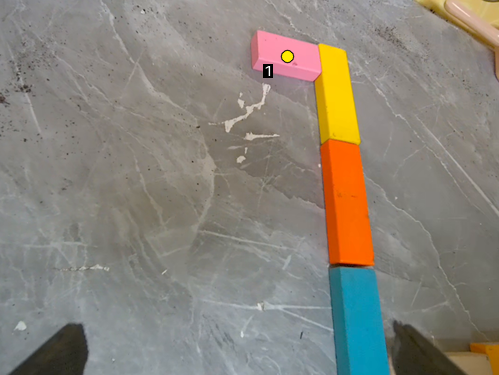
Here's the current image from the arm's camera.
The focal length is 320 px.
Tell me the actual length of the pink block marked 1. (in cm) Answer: 6.4
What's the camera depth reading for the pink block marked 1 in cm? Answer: 26.7
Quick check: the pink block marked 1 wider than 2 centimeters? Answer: Yes
